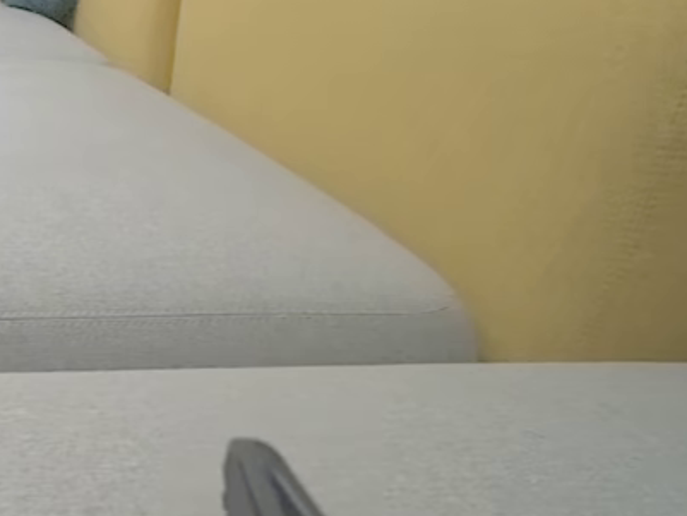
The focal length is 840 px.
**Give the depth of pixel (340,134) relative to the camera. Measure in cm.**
106.5 centimeters or so.

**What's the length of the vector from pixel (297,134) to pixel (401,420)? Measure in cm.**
About 76.7 centimeters, straight-line.

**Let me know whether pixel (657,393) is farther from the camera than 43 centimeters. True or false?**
true

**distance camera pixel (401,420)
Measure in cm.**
It's roughly 43.7 centimeters from the lens.

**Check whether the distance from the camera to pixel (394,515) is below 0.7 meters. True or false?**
true

